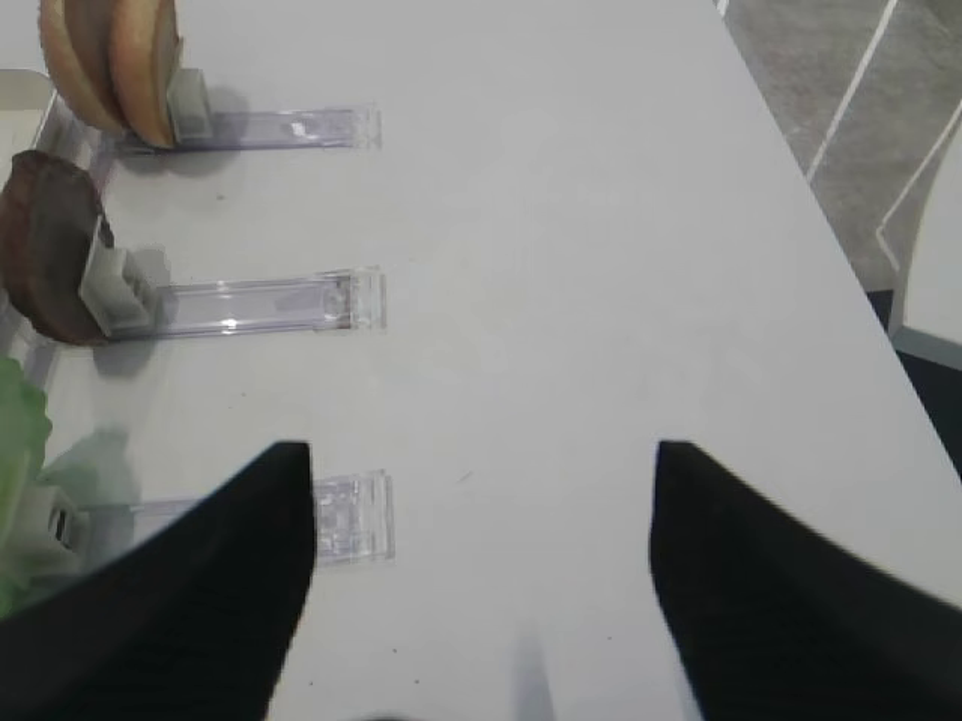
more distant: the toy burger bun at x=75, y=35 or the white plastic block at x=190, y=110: white plastic block
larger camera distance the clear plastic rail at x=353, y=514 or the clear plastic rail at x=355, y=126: clear plastic rail at x=355, y=126
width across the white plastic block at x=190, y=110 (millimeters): 23
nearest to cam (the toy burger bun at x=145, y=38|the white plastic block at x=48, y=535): white plastic block
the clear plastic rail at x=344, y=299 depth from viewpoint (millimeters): 402
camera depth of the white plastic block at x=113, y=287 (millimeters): 356
